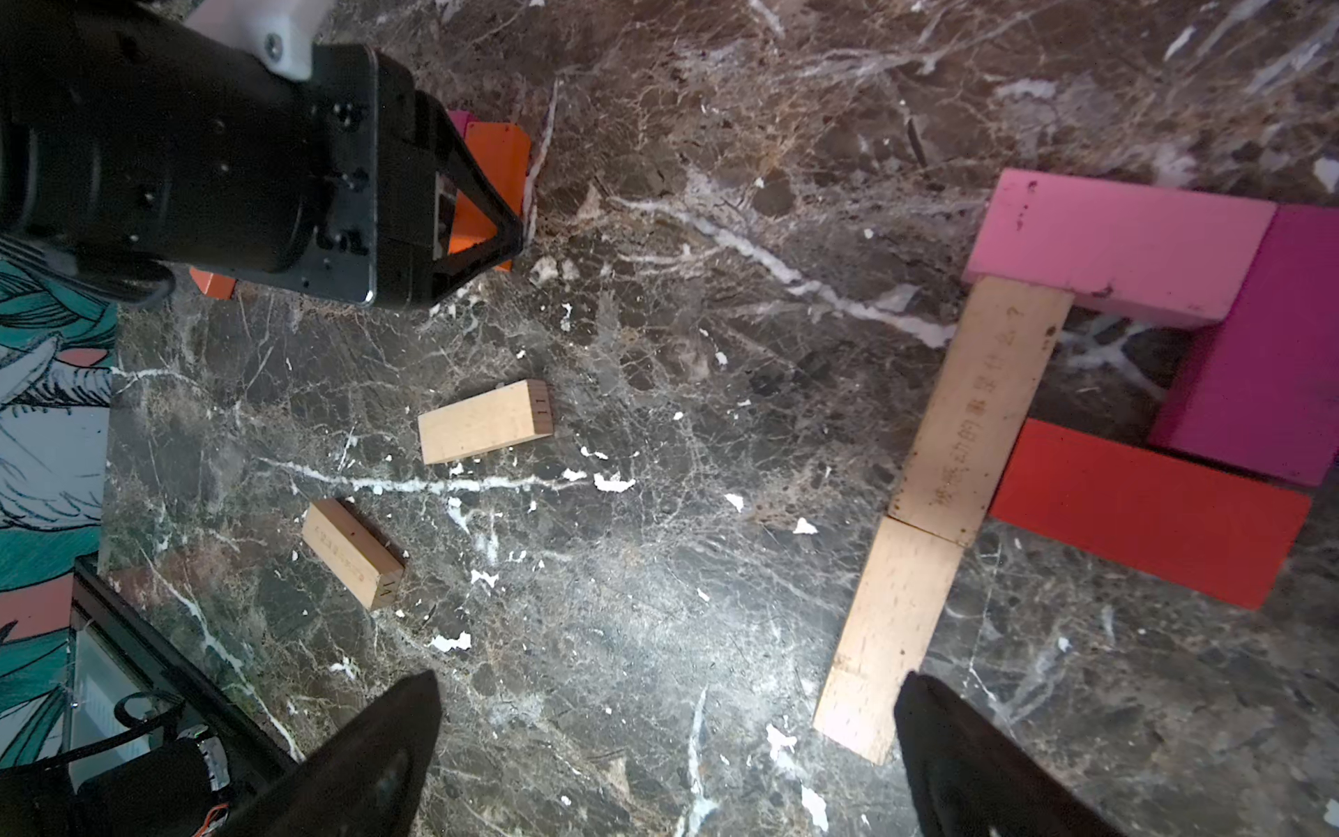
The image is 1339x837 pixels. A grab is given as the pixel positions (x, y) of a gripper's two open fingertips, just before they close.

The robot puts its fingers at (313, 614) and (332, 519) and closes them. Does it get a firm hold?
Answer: No

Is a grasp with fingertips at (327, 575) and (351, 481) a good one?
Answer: Yes

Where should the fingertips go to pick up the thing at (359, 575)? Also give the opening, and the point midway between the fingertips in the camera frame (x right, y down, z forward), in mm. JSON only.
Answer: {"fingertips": [[332, 578], [368, 499]], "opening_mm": 62, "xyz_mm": [-194, 63, 291]}

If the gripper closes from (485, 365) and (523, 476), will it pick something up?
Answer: Yes

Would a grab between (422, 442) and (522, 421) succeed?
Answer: No

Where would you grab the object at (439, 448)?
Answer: [[482, 377], [497, 473]]

